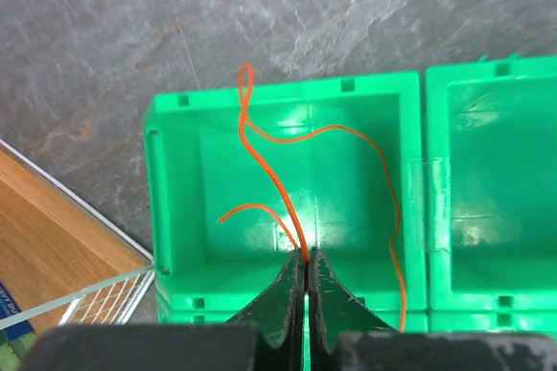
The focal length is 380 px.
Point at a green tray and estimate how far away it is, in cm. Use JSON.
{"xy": [521, 146], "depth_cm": 24.7}
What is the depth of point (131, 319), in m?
0.305
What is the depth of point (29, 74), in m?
0.303
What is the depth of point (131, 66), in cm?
28.9
